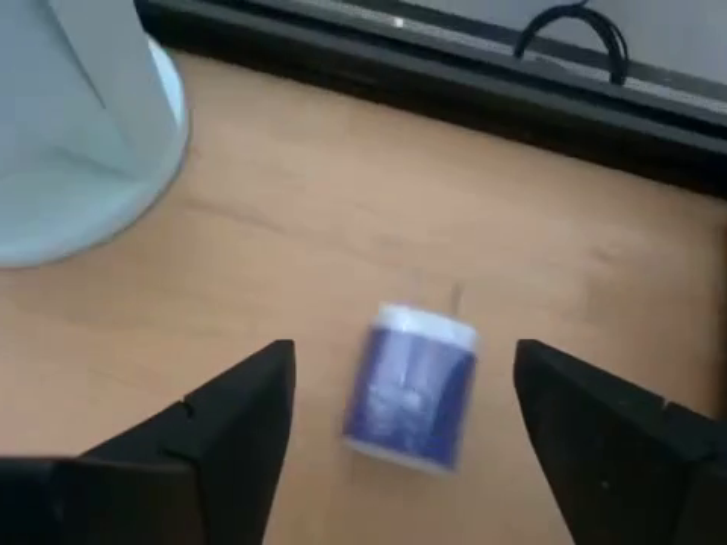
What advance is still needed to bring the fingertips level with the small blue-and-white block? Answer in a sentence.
The small blue-and-white block lies ahead of the gripper tips, along the gripper axis, by 7 mm.
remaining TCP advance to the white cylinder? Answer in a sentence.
The approach-axis offset between the TCP and the white cylinder is 19 mm.
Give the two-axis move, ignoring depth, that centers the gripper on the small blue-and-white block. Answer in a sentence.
Relative to where the gripper currently aims, the small blue-and-white block lies 3 mm right and 11 mm down.
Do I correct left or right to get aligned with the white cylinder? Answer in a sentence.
Compared with the jaws, the white cylinder is off to the left.
